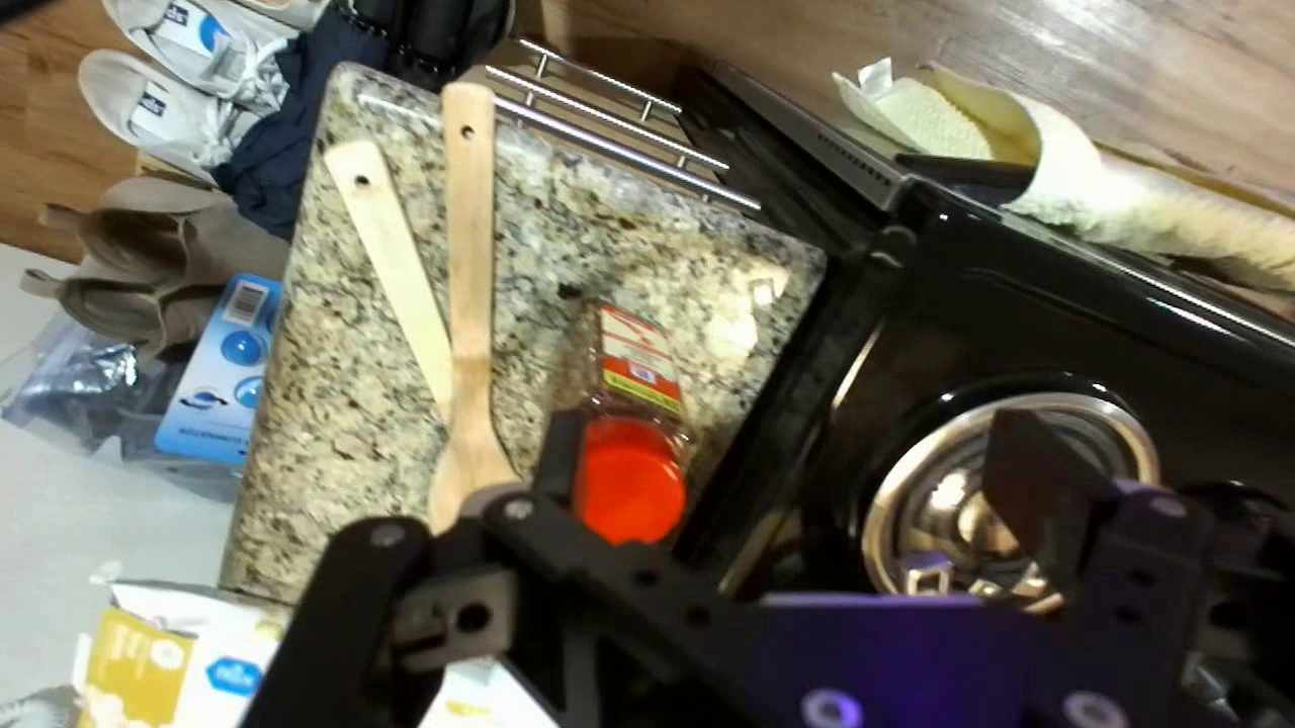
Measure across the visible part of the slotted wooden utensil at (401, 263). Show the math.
Actual size ~ 13.5 cm
Edge pixels: (346, 142), (452, 374)
Apparent size = sqrt((452 - 346)**2 + (374 - 142)**2) = 255 px
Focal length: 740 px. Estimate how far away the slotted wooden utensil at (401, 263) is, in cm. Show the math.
Depth = focal length * actual size / apparent size = 740 * 13.5 / 255 = 39.2 cm
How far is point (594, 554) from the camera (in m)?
0.098
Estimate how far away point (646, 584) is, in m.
0.091
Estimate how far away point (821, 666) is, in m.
0.077
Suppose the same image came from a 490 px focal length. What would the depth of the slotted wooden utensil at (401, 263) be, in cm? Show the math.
Depth = focal length * actual size / apparent size = 490 * 13.5 / 255 = 25.9 cm
